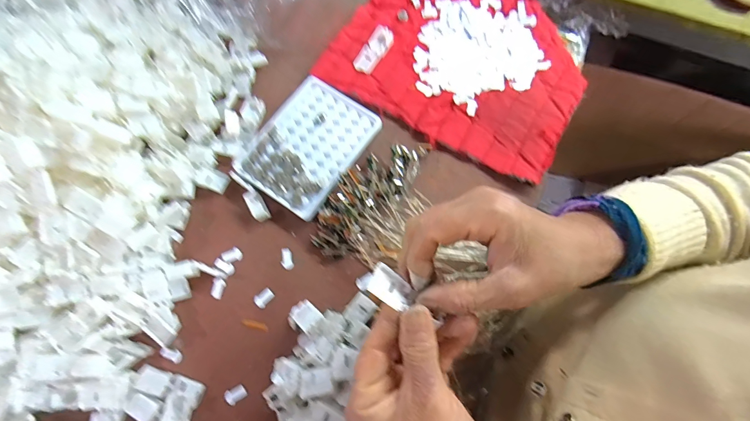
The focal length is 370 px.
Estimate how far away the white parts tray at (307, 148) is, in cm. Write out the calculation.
Edge pixels: (346, 95), (268, 196)
Actual size ≈ 13.1 cm
Apparent size = √((346 - 268)² + (196 - 95)²) = 128 px
Distance from the camera = focal length · actual size / apparent size = 370 · 13.1 / 128 = 37.9 cm
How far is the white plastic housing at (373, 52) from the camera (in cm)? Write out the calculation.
Edge pixels: (389, 29), (358, 72)
Actual size ≈ 5.9 cm
Apparent size = √((389 - 358)² + (72 - 29)²) = 53 px
Distance from the camera = focal length · actual size / apparent size = 370 · 5.9 / 53 = 41.2 cm
